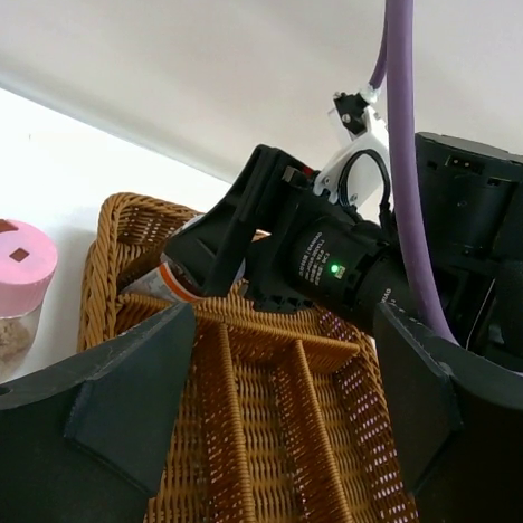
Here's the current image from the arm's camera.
Query: Side of the pink-capped jar located at x=7, y=258 with respect to the end effector: left or right? Format: JSON
Result: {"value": "left"}
Query: remaining TCP advance to the pink-capped jar located at x=7, y=258, in centimetres? Format: JSON
Result: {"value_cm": 6.9}
